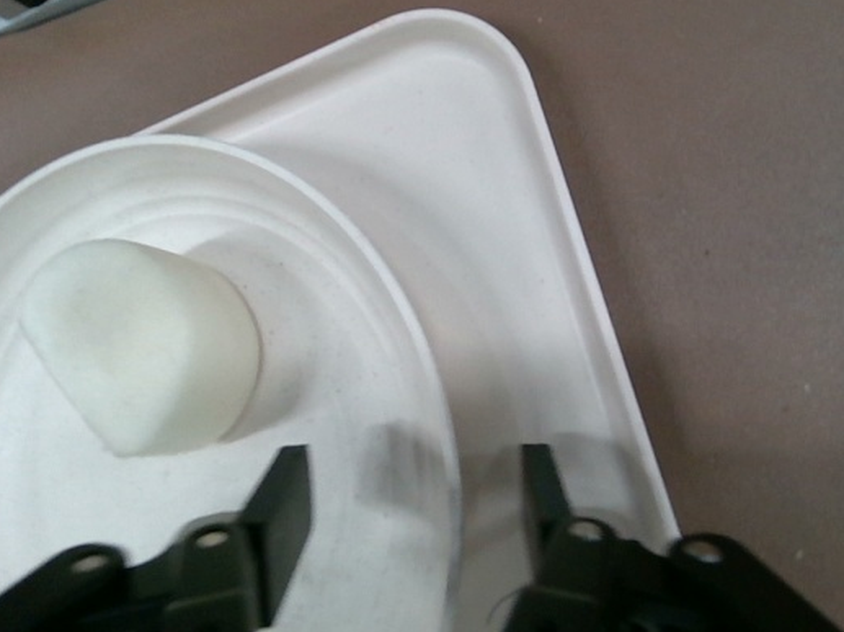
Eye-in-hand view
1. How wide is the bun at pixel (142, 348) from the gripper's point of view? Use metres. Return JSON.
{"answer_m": 0.049}
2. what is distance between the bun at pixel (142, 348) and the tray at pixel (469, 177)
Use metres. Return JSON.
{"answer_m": 0.094}
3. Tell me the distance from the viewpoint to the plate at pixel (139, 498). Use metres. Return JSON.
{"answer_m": 0.193}
